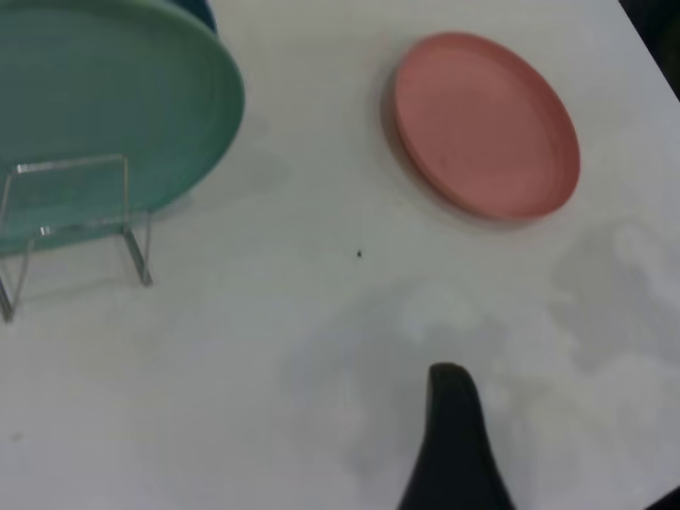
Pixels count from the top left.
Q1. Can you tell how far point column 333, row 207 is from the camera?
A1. 52.2 centimeters

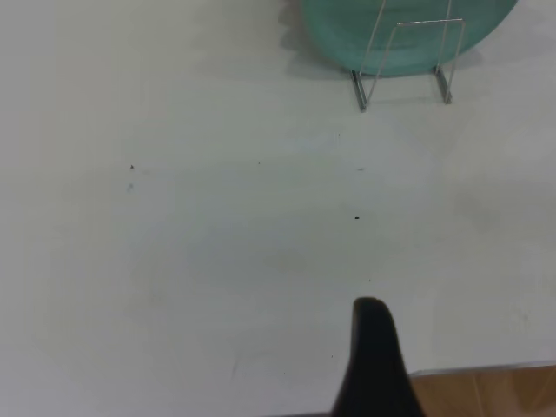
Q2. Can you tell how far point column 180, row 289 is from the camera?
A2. 44.8 centimeters

